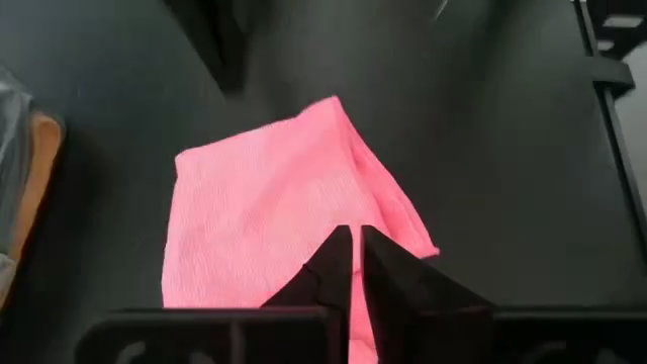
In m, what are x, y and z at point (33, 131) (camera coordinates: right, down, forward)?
(-0.202, -0.037, 0.224)

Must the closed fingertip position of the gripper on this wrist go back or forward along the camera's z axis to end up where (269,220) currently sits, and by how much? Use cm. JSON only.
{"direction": "forward", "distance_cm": 11.4}

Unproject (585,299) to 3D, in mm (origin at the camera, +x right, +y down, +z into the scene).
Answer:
(178, 78, 222)

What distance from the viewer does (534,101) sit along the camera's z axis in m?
0.269

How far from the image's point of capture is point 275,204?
227 millimetres

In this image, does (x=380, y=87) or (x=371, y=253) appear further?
(x=380, y=87)

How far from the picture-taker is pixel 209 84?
280mm

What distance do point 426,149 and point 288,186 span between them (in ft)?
0.373

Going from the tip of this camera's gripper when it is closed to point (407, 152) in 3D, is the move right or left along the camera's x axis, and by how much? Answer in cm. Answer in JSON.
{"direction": "right", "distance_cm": 5.5}

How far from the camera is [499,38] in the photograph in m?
0.288

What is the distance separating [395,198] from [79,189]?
0.239 meters

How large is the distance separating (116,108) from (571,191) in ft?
1.214

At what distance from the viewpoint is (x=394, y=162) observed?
0.256m

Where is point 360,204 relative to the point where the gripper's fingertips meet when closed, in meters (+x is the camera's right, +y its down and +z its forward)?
(0.013, -0.006, 0.113)

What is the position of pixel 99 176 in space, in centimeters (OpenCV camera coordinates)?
(-17.5, -0.7, 25.1)

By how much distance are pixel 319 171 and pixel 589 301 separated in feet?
0.673

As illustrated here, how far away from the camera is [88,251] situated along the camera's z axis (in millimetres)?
232

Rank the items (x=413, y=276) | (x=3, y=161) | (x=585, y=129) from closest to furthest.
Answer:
(x=413, y=276), (x=3, y=161), (x=585, y=129)

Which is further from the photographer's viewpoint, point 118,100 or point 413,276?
point 118,100

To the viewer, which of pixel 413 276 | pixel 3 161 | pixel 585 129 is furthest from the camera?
pixel 585 129

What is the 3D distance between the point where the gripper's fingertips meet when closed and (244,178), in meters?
0.146

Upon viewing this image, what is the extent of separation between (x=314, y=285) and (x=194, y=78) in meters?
0.268

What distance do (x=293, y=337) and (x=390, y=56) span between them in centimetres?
28.9

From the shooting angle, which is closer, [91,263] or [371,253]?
[371,253]

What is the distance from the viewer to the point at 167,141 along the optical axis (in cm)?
26.1

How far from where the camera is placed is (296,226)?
0.221 metres

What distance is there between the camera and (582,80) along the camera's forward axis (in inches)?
10.75
